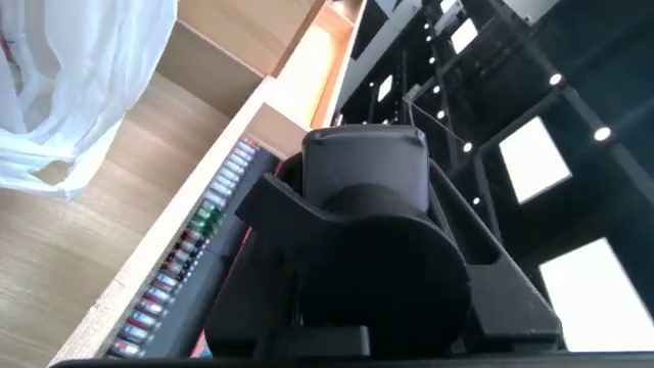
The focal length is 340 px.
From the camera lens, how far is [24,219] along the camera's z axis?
46.1 cm

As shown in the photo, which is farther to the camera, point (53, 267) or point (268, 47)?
point (268, 47)

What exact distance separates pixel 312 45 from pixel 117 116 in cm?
110.8

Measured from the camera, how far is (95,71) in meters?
0.412

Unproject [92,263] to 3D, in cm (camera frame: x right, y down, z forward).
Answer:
(-34.5, 11.9, 48.6)

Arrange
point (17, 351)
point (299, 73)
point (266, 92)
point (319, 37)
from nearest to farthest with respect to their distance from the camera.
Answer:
1. point (17, 351)
2. point (266, 92)
3. point (299, 73)
4. point (319, 37)

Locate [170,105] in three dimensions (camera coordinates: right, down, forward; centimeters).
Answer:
(-34.9, -17.1, 74.0)

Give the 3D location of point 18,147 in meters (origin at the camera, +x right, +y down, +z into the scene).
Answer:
(-0.378, -0.043, 0.405)

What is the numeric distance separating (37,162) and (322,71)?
1075mm

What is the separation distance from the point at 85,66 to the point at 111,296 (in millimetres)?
287

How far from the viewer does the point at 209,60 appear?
74.5 centimetres

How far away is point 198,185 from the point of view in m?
0.453

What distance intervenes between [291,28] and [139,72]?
388 mm

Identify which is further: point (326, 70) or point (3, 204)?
point (326, 70)

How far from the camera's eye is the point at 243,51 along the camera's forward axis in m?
0.742

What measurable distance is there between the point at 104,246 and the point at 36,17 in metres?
0.316

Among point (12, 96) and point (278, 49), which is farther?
point (278, 49)

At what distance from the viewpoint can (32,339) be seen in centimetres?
40.4

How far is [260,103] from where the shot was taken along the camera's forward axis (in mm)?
669

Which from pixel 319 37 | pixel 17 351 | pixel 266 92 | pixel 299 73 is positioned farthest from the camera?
pixel 319 37

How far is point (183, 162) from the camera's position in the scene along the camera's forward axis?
67.8cm

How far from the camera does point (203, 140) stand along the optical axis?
74.2cm

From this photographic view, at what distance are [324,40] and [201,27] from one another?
35.46 inches
